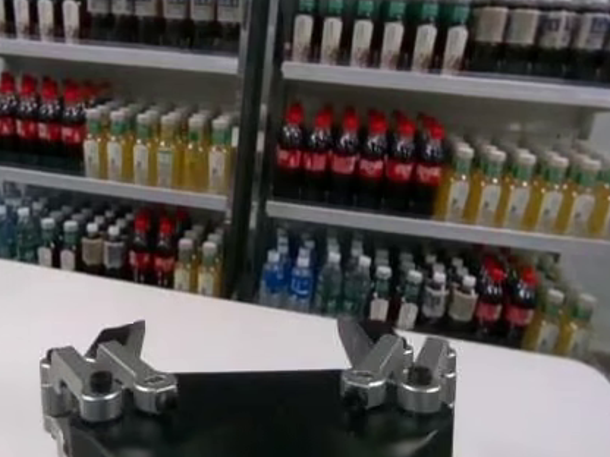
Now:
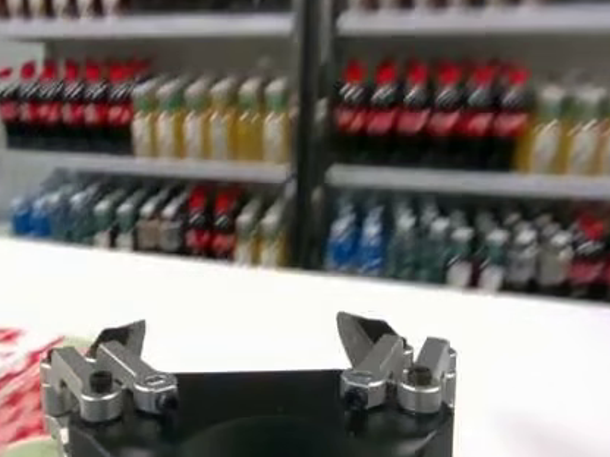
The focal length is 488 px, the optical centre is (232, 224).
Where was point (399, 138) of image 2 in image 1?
[334, 178]
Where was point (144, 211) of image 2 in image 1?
[89, 229]
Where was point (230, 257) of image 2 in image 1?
[170, 278]
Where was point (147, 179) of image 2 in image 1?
[94, 198]
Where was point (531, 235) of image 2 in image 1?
[444, 276]
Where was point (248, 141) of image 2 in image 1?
[193, 170]
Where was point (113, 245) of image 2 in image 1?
[56, 260]
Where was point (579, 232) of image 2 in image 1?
[485, 276]
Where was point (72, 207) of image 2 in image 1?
[19, 219]
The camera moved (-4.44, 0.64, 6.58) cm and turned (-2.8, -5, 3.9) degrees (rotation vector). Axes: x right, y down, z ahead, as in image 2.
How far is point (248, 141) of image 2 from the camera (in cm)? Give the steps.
In image 1: (193, 170)
Lens distortion: small
Without the rotation = (193, 170) rotated by (2.8, 5, -3.9) degrees = (231, 147)
Parallax in x = 231 − 248 = -17 px
Pixels from centre = 231 − 232 = -1 px
Depth = (focal length × move right − pixels from centre × move ahead) / parallax = (488 × (-4.44) − (-1) × 6.58) / (-17) = (-2166.72 − (-6.58)) / (-17) = -2160.14 / (-17) = 127.1 cm
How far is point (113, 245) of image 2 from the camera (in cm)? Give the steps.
In image 1: (56, 260)
Lens distortion: small
Without the rotation = (56, 260) rotated by (2.8, 5, -3.9) degrees = (105, 246)
Parallax in x = 105 − 113 = -8 px, too small to triangulate
Depth ≈ 145.3 cm
